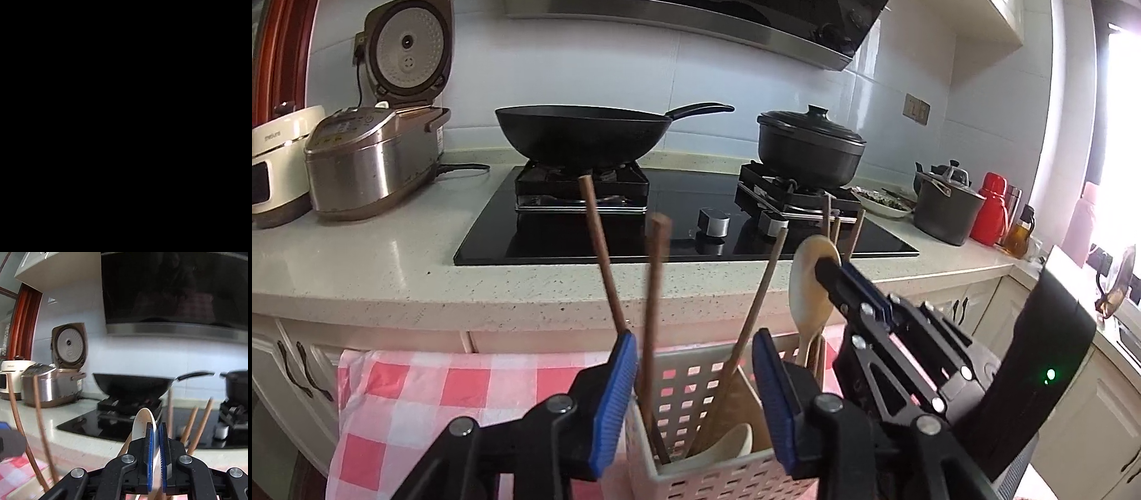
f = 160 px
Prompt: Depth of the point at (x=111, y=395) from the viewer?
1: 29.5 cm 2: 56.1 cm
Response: 2

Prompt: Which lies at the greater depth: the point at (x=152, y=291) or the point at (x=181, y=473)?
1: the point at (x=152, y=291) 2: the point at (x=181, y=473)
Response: 1

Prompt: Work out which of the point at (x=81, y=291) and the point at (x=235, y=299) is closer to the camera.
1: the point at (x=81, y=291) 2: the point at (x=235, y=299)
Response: 2

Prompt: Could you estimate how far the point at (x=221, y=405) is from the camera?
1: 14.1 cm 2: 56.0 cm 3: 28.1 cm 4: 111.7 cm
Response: 2

